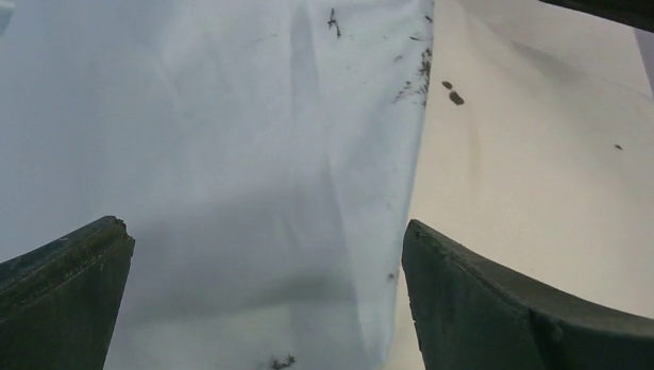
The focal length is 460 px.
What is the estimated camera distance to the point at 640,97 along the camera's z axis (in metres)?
0.34

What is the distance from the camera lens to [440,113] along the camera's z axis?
262 mm

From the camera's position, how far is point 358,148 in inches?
9.02

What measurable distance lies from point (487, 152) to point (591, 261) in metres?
0.10

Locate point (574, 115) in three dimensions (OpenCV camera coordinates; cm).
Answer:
(15.4, -4.4, 30.3)

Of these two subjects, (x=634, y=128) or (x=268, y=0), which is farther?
(x=634, y=128)

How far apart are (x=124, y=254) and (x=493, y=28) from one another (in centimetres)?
51.7

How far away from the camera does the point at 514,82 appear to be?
28.7cm

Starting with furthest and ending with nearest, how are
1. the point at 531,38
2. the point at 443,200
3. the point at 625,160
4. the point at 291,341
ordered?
the point at 531,38
the point at 625,160
the point at 443,200
the point at 291,341

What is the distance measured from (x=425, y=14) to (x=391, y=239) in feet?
0.44

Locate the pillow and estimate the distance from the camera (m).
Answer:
[574, 191], 0.292 m

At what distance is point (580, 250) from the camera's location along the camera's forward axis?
0.951 ft

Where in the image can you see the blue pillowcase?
[202,128]

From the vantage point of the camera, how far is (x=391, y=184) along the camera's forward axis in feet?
0.73

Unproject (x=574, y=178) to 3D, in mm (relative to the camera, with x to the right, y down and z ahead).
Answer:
(149, -4, 293)

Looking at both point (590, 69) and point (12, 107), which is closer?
point (12, 107)

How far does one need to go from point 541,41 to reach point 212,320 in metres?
0.53

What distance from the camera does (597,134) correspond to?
0.31 m

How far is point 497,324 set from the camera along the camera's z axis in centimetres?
8.7
